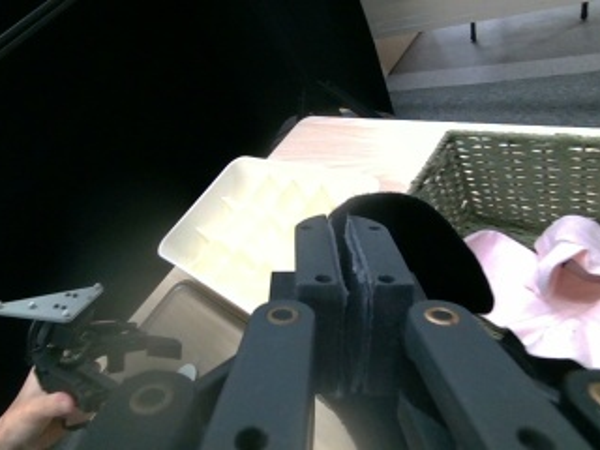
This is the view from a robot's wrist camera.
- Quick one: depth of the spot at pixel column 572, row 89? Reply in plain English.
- Close to 1.36 meters.
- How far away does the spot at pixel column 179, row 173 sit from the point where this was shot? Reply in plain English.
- Depth: 1.51 meters.
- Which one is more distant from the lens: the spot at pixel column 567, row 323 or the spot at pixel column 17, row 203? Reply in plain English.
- The spot at pixel column 17, row 203 is further away.
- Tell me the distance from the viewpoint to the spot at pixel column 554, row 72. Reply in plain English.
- Roughly 1.46 meters from the viewpoint.
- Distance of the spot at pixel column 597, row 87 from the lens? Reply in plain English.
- I'd estimate 1.31 meters.
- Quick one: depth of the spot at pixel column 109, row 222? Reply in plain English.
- Roughly 1.36 meters.
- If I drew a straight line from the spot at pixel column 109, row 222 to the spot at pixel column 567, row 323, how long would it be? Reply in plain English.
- Straight line: 1.35 meters.
